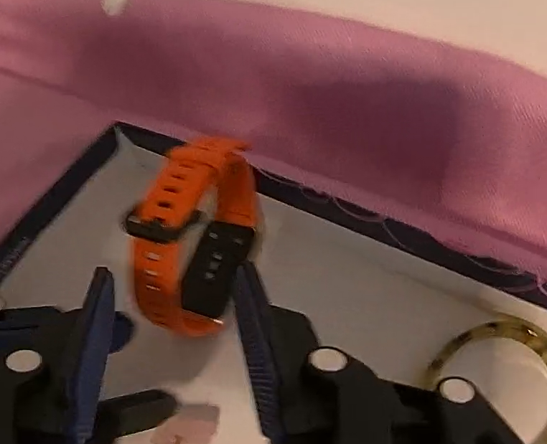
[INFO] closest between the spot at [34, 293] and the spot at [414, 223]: The spot at [414, 223].
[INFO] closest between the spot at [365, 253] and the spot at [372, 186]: The spot at [365, 253].
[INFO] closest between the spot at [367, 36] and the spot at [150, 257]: The spot at [150, 257].
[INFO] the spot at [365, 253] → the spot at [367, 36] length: 9.7cm.
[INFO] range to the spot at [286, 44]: 20.3cm.
